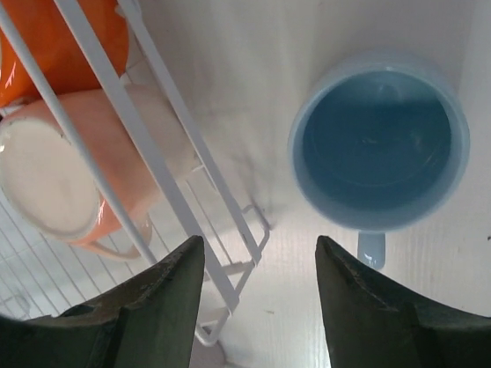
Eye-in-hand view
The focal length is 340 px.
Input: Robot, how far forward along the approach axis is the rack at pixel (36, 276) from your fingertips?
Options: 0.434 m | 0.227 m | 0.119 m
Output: 0.119 m
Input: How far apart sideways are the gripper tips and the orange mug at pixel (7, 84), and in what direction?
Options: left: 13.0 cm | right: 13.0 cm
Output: left: 13.0 cm
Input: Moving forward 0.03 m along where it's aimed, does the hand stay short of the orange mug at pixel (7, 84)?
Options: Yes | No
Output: Yes
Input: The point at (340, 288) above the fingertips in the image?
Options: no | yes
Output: no
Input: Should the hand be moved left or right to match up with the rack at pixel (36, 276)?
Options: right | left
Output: left
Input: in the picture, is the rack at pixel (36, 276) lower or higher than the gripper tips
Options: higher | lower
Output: lower
